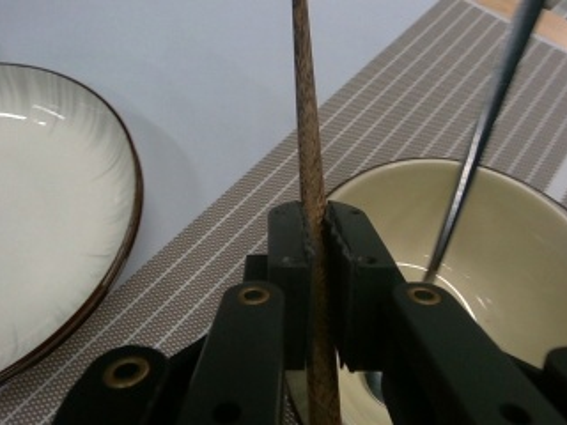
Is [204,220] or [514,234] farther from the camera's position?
[204,220]

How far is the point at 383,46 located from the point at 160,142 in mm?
190

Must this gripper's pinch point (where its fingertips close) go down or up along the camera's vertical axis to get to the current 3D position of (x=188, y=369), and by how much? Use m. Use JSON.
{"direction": "down", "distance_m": 0.021}

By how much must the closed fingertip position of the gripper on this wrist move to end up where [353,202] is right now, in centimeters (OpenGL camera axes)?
(2.2, 1.0, -5.0)

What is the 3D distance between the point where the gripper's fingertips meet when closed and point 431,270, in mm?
86

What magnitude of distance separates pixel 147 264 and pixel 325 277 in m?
0.145

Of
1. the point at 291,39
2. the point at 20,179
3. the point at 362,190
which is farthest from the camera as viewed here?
the point at 291,39

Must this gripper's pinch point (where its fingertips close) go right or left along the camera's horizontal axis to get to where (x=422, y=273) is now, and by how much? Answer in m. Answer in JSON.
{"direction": "right", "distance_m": 0.064}

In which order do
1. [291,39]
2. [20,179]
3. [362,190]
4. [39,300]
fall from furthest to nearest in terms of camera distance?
1. [291,39]
2. [20,179]
3. [39,300]
4. [362,190]

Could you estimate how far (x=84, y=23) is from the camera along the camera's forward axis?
0.295 m

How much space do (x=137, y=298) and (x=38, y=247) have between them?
5.8 cm

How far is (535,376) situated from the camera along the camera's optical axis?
0.200 ft

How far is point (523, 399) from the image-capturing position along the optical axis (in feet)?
0.161

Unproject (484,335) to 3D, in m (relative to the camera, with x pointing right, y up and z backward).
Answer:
(0.032, -0.020, -0.061)

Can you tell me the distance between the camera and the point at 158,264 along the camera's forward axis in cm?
21.1

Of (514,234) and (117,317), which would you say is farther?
(117,317)

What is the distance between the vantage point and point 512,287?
0.582 ft

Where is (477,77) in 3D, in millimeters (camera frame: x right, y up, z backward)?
(150, 105, -298)

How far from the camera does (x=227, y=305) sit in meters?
0.069

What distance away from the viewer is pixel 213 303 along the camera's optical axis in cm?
20.3

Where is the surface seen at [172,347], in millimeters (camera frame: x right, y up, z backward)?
(-55, -68, -191)

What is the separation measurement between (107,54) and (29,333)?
0.205 meters

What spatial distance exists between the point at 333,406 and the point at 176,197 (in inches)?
6.90

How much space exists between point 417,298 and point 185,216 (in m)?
0.174

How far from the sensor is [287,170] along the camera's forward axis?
0.804 feet

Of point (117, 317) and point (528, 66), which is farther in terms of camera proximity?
point (528, 66)

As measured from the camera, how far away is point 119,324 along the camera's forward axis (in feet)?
0.639
